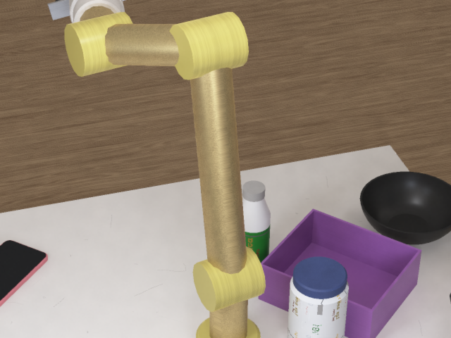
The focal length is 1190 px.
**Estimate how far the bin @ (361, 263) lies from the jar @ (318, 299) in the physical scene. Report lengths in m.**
0.24 m

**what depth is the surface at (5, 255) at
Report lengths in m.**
1.66 m

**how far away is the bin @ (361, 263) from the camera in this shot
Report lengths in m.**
1.66 m

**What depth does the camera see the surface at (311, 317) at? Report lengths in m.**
1.45 m

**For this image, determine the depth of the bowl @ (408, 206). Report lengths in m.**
1.76 m

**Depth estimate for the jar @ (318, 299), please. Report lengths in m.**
1.44 m

